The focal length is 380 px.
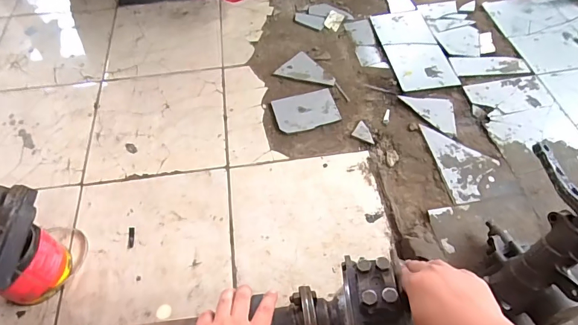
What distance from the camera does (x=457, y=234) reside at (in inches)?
35.33

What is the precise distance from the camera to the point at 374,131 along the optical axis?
1.076m

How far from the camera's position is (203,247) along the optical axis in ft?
3.032

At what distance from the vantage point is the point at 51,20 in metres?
1.323

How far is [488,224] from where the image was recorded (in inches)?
34.20

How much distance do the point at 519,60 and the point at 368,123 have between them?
52.6 cm

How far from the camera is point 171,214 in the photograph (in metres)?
0.968

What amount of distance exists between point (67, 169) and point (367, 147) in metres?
0.824

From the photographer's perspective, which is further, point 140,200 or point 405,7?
point 405,7

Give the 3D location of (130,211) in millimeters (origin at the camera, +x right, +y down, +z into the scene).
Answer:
(-407, 126, 968)

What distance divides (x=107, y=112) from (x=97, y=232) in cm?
37.4

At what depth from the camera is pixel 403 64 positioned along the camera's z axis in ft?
3.857

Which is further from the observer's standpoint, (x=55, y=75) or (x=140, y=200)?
(x=55, y=75)

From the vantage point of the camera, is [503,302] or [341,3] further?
[341,3]

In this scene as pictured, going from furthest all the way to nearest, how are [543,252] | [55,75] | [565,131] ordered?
[55,75]
[565,131]
[543,252]

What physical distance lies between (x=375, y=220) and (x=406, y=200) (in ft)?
0.343

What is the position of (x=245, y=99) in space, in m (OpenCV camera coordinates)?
(-0.129, -0.189, 1.135)

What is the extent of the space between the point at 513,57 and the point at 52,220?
4.555ft

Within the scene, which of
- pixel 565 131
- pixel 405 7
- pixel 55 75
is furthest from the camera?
pixel 405 7

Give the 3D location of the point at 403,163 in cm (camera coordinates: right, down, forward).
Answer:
(31.3, 0.2, 103.0)

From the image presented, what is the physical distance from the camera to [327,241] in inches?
36.31

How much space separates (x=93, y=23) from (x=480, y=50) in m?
1.275

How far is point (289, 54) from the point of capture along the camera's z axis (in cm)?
121.3
